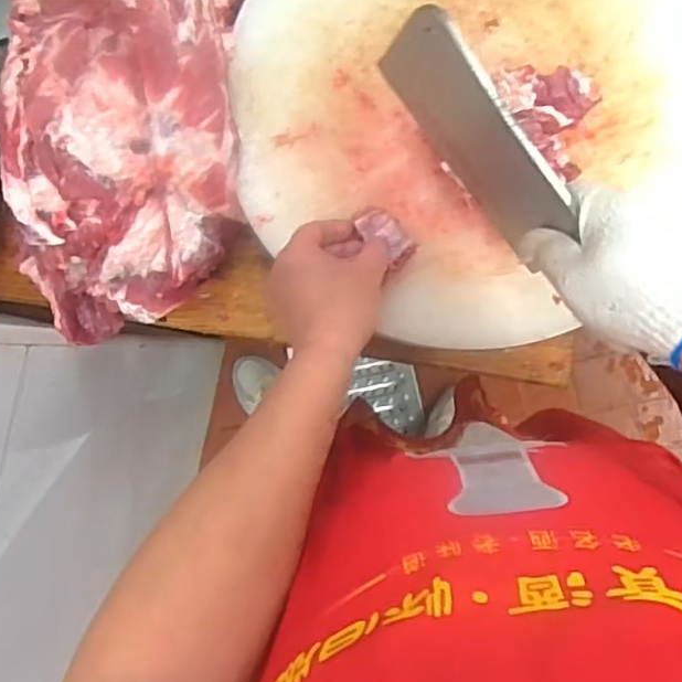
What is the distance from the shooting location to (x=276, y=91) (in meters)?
0.58

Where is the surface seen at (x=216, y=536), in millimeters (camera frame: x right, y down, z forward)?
(-69, 107, 377)

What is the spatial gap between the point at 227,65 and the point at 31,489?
16.87 inches

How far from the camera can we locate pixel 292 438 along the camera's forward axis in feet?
1.38

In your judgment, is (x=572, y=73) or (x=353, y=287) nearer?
(x=353, y=287)

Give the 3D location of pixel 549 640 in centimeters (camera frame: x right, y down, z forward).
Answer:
(7.8, 11.2, 26.9)

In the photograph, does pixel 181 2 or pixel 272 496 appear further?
pixel 181 2

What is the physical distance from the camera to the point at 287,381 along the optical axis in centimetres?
43.6

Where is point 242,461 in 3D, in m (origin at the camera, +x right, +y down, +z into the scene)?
(-0.060, 0.072, 0.411)

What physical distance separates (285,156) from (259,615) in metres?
0.36

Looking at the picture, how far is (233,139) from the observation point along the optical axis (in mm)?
562

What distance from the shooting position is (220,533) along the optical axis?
37.8cm

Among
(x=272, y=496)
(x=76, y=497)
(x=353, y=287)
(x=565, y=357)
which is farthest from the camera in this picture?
(x=76, y=497)

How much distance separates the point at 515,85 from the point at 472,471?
31.8cm

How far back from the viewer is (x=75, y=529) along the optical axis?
76.5cm

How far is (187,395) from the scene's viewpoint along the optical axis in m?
1.18

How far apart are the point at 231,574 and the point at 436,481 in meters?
0.13

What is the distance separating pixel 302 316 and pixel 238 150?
0.17 meters

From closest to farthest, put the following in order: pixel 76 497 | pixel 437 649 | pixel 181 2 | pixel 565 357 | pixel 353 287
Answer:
1. pixel 437 649
2. pixel 353 287
3. pixel 181 2
4. pixel 565 357
5. pixel 76 497

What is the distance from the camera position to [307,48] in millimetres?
585

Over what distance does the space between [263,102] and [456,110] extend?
0.19 meters

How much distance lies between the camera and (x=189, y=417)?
1.21 meters

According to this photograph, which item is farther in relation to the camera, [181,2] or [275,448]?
[181,2]
